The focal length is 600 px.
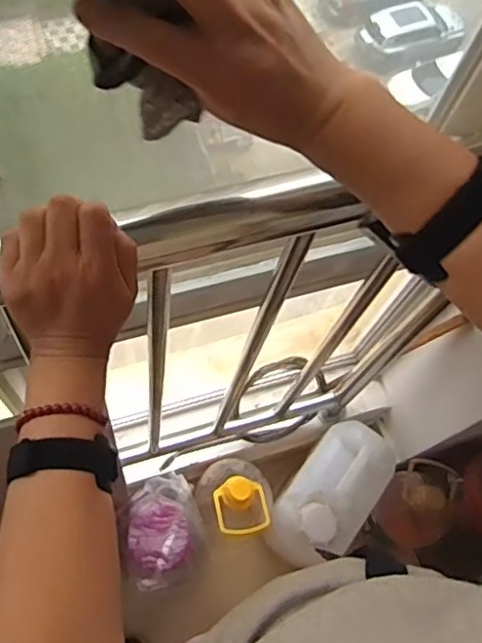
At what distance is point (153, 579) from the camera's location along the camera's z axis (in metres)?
1.04

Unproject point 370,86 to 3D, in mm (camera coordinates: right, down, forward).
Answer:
(73, -133, 345)

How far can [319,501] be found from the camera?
110.9cm

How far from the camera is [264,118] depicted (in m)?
0.34

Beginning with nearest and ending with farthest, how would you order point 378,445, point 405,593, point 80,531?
1. point 80,531
2. point 405,593
3. point 378,445

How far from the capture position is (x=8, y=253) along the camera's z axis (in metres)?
0.39

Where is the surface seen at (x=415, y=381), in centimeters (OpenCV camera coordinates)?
(35.1, 12.0, 127.2)

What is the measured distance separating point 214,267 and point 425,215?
333 millimetres

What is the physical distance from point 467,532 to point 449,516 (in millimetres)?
41

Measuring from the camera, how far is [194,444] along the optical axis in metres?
1.15

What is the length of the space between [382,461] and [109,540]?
0.91 m

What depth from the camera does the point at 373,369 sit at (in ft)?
3.93

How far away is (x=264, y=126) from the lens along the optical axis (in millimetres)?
347

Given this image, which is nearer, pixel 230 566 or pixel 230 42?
pixel 230 42

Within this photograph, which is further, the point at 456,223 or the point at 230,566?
the point at 230,566

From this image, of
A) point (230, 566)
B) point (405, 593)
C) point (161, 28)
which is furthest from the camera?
point (230, 566)

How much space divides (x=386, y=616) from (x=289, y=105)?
323 mm

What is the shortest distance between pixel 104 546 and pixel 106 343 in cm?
13.5

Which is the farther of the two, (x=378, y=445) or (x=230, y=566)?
(x=230, y=566)

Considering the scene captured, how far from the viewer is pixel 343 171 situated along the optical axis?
358 mm

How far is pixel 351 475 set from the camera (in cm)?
114.2

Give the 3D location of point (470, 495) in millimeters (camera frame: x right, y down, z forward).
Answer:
(441, 335, 1228)

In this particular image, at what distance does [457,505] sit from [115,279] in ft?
3.45
